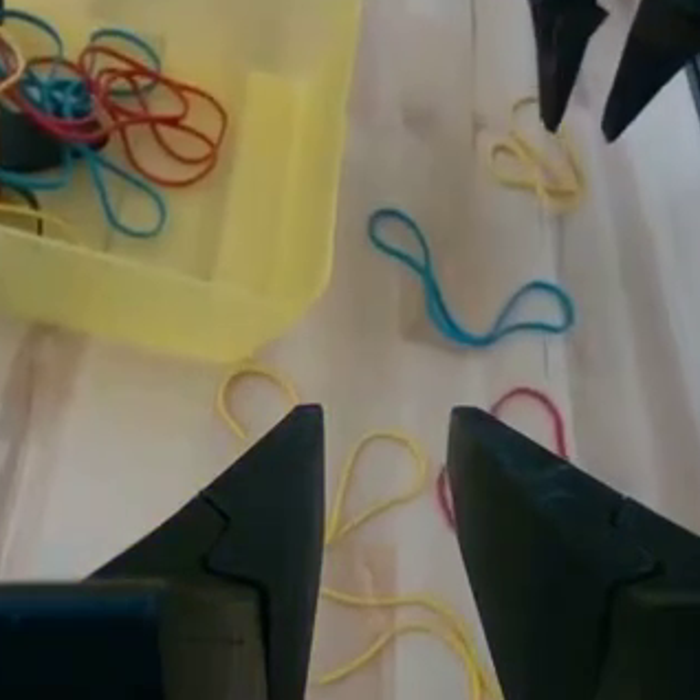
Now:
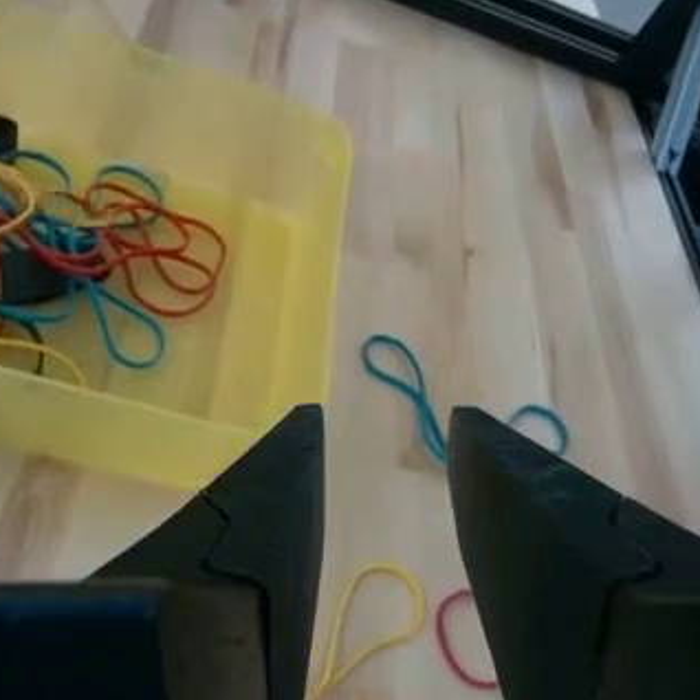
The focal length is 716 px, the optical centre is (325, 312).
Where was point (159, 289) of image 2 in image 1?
[158, 158]
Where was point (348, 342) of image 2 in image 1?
[354, 215]
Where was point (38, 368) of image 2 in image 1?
[38, 236]
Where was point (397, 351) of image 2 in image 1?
[403, 224]
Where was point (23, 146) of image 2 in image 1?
[10, 5]
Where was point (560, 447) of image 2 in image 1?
[564, 323]
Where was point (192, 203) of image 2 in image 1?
[191, 70]
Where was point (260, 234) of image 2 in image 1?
[263, 103]
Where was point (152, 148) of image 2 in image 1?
[148, 9]
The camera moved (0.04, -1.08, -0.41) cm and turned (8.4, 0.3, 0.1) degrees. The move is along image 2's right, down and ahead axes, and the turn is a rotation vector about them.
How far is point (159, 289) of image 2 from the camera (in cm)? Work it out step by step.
In image 1: (158, 158)
Lens distortion: small
With the camera's turn undone = (158, 158) rotated by (-8.4, -0.3, -0.1) degrees = (157, 265)
Parallax in y = 265 − 289 = -24 px
Pixels from centre = 265 − 312 = -47 px
Depth = (focal length × move down − pixels from centre × move ahead) ÷ parallax = (716 × (-1.08) − (-47) × (-0.41)) ÷ (-24) = (-773.28 − 19.27) ÷ (-24) = -792.55 ÷ (-24) = 33.0 cm
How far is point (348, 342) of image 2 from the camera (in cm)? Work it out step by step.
In image 1: (354, 215)
Lens distortion: small
With the camera's turn undone = (354, 215) rotated by (-8.4, -0.3, -0.1) degrees = (350, 321)
Parallax in y = 321 − 342 = -21 px
Pixels from centre = 321 − 312 = 9 px
Depth = (focal length × move down − pixels from centre × move ahead) ÷ parallax = (716 × (-1.08) − 9 × (-0.41)) ÷ (-21) = (-773.28 − (-3.69)) ÷ (-21) = -769.59 ÷ (-21) = 36.6 cm
